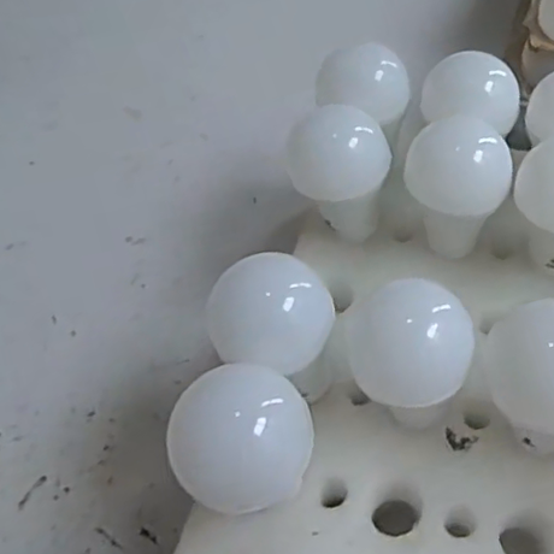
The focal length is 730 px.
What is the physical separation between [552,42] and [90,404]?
424 millimetres

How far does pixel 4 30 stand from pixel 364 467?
2.176 ft

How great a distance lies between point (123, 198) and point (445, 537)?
0.401 metres

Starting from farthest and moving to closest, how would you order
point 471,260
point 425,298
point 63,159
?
1. point 63,159
2. point 471,260
3. point 425,298

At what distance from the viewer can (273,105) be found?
2.376ft

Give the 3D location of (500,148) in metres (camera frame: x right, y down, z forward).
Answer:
(0.136, -0.078, 0.430)

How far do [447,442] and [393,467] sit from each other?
3.4cm

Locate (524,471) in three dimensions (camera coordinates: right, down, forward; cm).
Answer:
(13.7, 10.7, 40.4)

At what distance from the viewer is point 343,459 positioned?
1.390 feet

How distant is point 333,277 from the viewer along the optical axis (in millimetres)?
497

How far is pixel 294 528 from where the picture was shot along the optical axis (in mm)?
405

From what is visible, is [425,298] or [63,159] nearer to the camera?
[425,298]

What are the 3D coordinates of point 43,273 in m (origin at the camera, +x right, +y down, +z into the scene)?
(-0.185, -0.005, 0.628)

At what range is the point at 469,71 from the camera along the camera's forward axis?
472 mm

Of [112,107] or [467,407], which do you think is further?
[112,107]

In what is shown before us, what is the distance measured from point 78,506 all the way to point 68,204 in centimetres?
26.7

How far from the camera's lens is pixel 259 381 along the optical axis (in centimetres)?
36.3

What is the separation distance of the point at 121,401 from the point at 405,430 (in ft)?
0.726

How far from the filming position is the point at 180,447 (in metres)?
0.352

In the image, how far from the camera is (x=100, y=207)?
2.150 ft

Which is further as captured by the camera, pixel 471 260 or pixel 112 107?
pixel 112 107

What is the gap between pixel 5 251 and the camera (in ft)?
2.132

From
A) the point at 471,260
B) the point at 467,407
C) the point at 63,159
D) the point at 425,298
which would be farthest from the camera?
the point at 63,159
